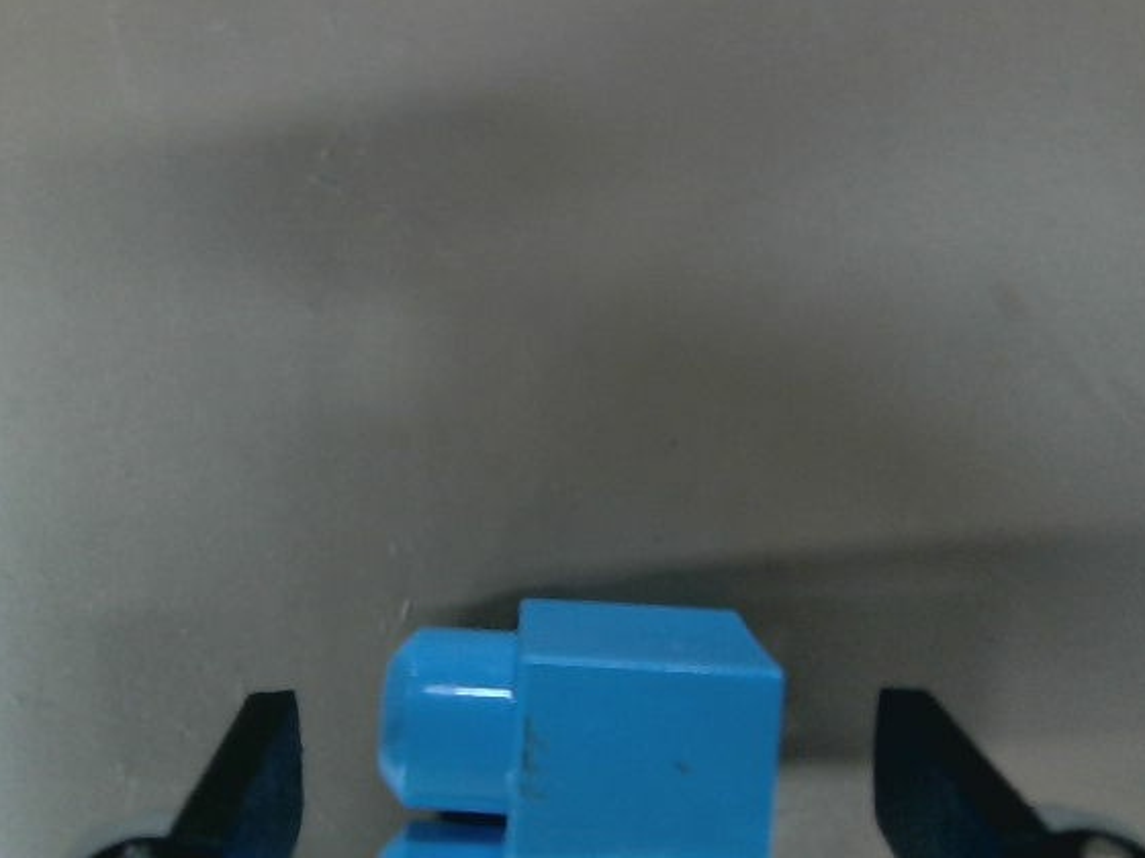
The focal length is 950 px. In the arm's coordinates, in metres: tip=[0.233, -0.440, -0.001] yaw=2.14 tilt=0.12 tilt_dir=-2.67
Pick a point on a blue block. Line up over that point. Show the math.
Blue block: pixel (610, 726)
Going straight down, the gripper lands at: (596, 711)
Offset right in the image: about 0.000 m
Offset up in the image: about 0.007 m
Image right, in the arm's axes = (cos(yaw), sin(yaw)) = (cos(2.14), sin(2.14)) = (-0.539, 0.842)
Image up, in the arm's axes = (-sin(yaw), cos(yaw)) = (-0.842, -0.539)
Move = offset right * image right + offset up * image up = 0.000 * (-0.539, 0.842) + 0.007 * (-0.842, -0.539) = (-0.006, -0.004) m
Target = tip + move = (0.233, -0.440) + (-0.006, -0.004) = (0.227, -0.444) m
Length of the move = sqrt((-0.006)^2 + (-0.004)^2) = 0.007 m
Lined up to begin with (within 0.02 m)? 0.007 < 0.02, so yes
